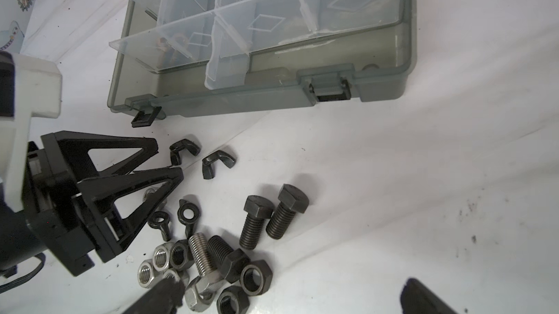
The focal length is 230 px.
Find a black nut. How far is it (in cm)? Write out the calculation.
Location: (232, 300)
Opposite edges: (218, 297), (246, 311)
Size in the image = √((246 - 218)² + (311 - 297)²) = 31 px
Real size ≈ 2.6 cm
Depth = focal length × real size / size in the image = 230 × 2.6 / 31 = 19.3 cm
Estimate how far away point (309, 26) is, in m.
0.199
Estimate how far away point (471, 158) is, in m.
0.154
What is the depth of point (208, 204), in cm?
23.6
